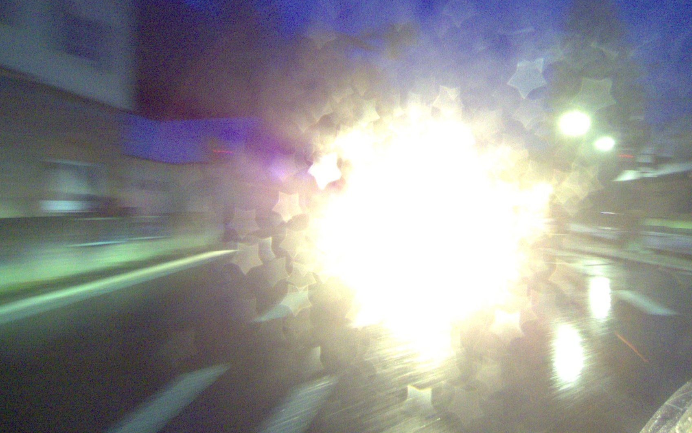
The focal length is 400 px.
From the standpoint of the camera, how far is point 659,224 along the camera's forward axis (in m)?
30.8

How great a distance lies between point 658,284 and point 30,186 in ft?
43.6

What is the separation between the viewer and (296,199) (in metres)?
39.6

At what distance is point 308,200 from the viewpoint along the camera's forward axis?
42576 mm

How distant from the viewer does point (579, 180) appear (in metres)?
55.2

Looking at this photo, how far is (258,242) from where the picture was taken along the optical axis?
13.0 m

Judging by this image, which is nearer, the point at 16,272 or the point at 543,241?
the point at 16,272

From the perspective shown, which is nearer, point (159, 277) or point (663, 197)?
point (159, 277)

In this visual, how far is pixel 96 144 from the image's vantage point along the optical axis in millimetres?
11226

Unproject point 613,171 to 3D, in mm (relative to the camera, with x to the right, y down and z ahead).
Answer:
(28756, -4645, 42800)

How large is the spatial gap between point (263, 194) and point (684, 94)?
82.4 ft

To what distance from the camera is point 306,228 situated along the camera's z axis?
61.2 feet

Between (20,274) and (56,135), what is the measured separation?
5.18m

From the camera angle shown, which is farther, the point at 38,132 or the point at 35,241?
the point at 38,132

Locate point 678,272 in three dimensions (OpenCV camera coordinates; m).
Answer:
(7.60, 1.23, 9.14)

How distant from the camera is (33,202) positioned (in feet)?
31.2

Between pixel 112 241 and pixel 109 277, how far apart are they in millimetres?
1471

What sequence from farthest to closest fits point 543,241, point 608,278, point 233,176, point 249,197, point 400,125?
point 400,125 > point 249,197 > point 233,176 > point 543,241 > point 608,278

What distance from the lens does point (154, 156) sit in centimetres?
2372

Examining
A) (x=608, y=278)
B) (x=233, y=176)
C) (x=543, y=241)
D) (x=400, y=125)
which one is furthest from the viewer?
(x=400, y=125)

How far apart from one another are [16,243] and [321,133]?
53.0 m

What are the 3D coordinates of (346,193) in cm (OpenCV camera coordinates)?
(5, -275, 5040)

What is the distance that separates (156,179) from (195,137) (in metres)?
4.71
